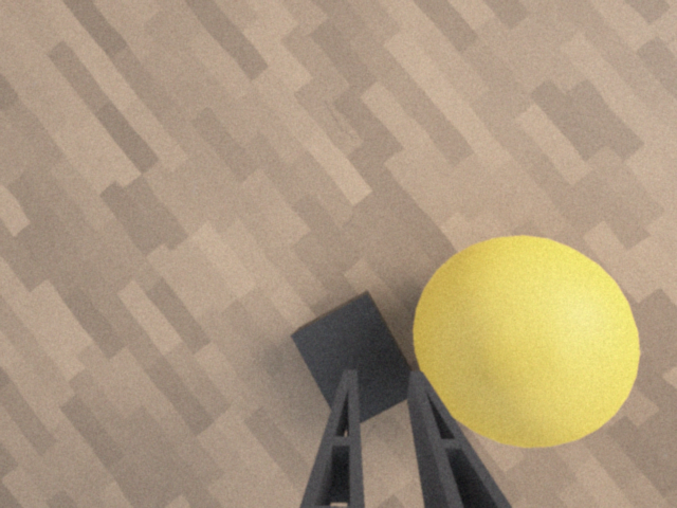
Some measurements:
Operator: Where is the ball seen at column 526, row 341 left-right relative to the gripper fingers, and how far, in inches? Use a full sentence.
Robot: Relative to the jaws, the side-to-side position of the ball seen at column 526, row 341 is 1.2 in right.
Operator: Where is the spot at column 438, row 149 left-right relative to the gripper fingers, and how far, in inches? Use a full sentence.
Robot: Relative to the jaws, the side-to-side position of the spot at column 438, row 149 is 0.9 in right.
Operator: Where is the spot at column 101, row 366 left-right relative to the gripper fingers, and how far, in inches? Use a full sentence.
Robot: Relative to the jaws, the side-to-side position of the spot at column 101, row 366 is 3.9 in left.
Operator: Where is the spot at column 21, row 262 left-right relative to the gripper fingers, and how far, in inches? Use a full sentence.
Robot: Relative to the jaws, the side-to-side position of the spot at column 21, row 262 is 5.2 in left.
Operator: what's the forward distance to the block seen at column 359, row 349 from the fingertips along the approach axis
[inches] Use a full sentence.
Robot: To be level with the block seen at column 359, row 349, the gripper must still advance 1.4 in.
Operator: Robot, how far forward along the tool axis is the spot at column 101, row 366 from your fingertips, in inches? Use a full sentence.
Robot: In the pointing direction, the distance still to close between the jaws and the spot at column 101, row 366 is 2.1 in.
Operator: How far forward of the tool tip is the spot at column 438, row 149, along the tool axis, in inches? Use a full sentence.
Robot: The along-axis distance from the fingertips to the spot at column 438, row 149 works out to 3.0 in.
